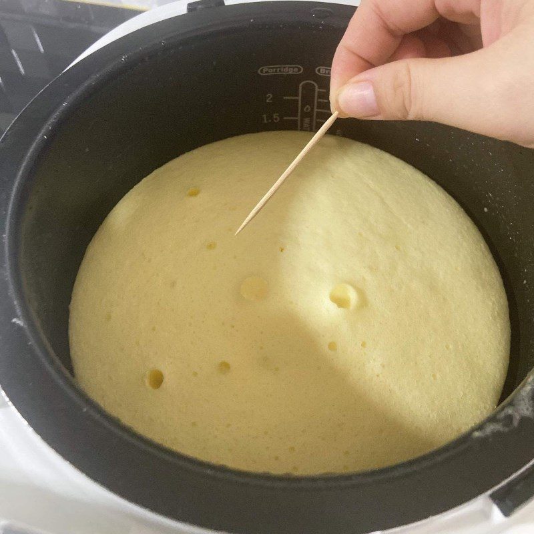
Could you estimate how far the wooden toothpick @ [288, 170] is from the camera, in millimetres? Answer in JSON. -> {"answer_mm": 269}
